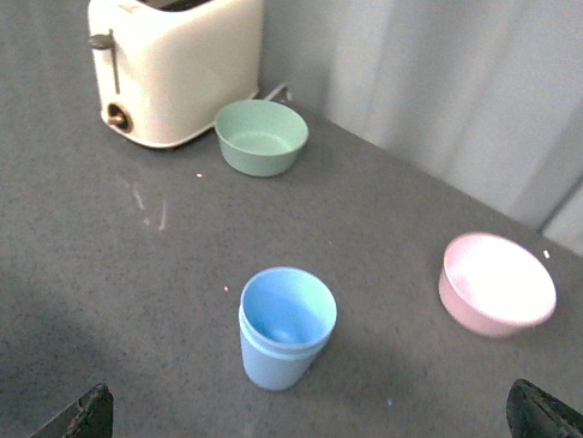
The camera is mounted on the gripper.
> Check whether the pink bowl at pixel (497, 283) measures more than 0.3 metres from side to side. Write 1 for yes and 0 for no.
0
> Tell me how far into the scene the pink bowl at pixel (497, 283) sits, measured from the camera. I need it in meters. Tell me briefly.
0.54 metres or so.
